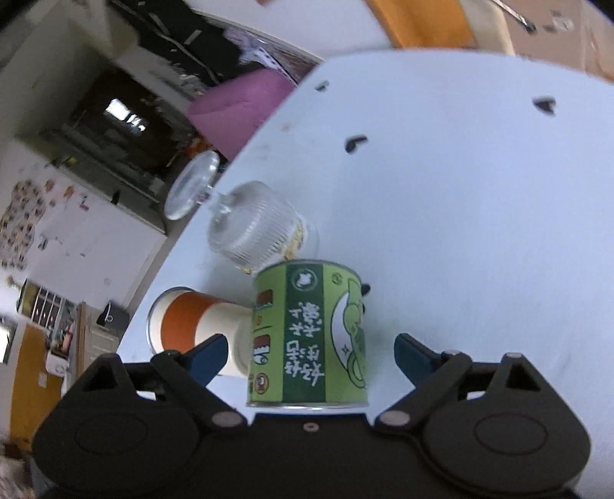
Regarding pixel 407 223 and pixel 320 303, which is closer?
pixel 320 303

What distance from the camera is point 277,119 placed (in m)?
0.42

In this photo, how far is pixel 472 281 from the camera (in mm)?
162

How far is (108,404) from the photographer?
0.05 metres

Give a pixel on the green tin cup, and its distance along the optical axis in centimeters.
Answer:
[307, 338], 13.8 centimeters

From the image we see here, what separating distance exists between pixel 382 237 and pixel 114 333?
2918 millimetres

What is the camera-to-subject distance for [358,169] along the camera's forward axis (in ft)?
0.86

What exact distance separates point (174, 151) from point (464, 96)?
432.1cm

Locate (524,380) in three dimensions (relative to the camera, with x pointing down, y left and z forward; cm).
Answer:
(3.5, -6.4, 6.4)

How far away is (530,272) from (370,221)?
0.13 m

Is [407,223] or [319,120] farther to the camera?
[319,120]

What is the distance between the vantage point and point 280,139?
382mm

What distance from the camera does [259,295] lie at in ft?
0.53

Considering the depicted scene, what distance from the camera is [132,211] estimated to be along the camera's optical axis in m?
2.27

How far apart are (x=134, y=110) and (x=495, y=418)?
4.49 metres

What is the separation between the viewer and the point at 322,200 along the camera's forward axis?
27.4 centimetres

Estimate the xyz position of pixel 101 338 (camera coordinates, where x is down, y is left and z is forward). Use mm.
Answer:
(667, 1943, 2029)

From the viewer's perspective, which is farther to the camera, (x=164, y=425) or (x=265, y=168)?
(x=265, y=168)
